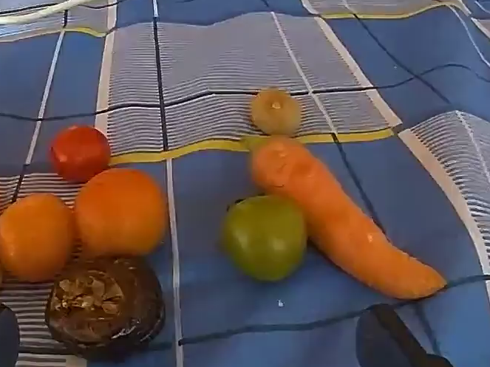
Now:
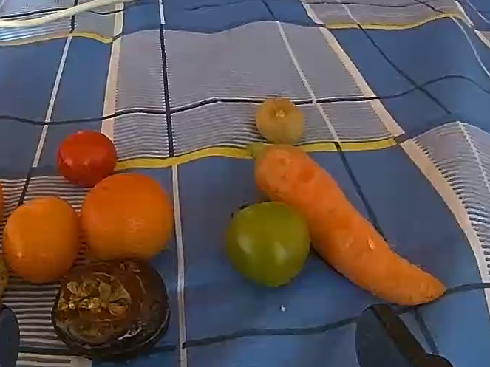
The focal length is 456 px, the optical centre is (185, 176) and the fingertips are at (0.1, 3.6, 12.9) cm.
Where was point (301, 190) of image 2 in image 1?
[298, 182]
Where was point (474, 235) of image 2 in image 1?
[475, 226]
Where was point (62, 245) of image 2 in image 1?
[55, 243]
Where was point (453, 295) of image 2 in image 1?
[454, 288]
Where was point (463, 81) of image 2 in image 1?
[460, 70]
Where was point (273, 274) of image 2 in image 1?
[270, 269]
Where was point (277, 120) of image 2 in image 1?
[273, 112]
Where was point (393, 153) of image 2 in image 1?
[391, 143]
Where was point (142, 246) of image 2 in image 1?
[136, 242]
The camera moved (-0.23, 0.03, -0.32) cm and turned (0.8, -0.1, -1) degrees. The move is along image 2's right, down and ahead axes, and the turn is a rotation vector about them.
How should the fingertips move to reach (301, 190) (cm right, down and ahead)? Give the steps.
Same point in image 1: (298, 182)
Lens distortion: small
With the camera's turn undone = (298, 182) rotated by (-0.8, 0.1, 1) degrees = (299, 190)
Shift in x = 299 − 301 = -2 px, too small to triangulate
Estimated depth ≈ 19.1 cm
Right of the camera = (x − centre x) × depth ÷ focal length = (301 − 185) × 19.1 ÷ 456 = 4.9 cm
Down from the camera = (y − centre y) × depth ÷ focal length = (190 − 176) × 19.1 ÷ 456 = 0.6 cm
From the fingertips = (right, down, depth) − fingertips = (4.9, 0.6, 19.1) − (0.1, 3.6, 12.9) = (4.8, -3.0, 6.2) cm
Would the fingertips close on that exact spot? no
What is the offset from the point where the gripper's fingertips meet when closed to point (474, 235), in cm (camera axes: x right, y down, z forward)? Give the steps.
Same point in image 1: (475, 226)
Lens distortion: too large to triangulate
Estimated depth ≈ 18.2 cm
Right of the camera ≈ 13.6 cm
Down from the camera ≈ 2.8 cm
From the fingertips = (right, down, depth) − fingertips = (13.6, 2.8, 18.2) − (0.1, 3.6, 12.9) = (13.5, -0.8, 5.3) cm
Would the fingertips close on that exact spot? no
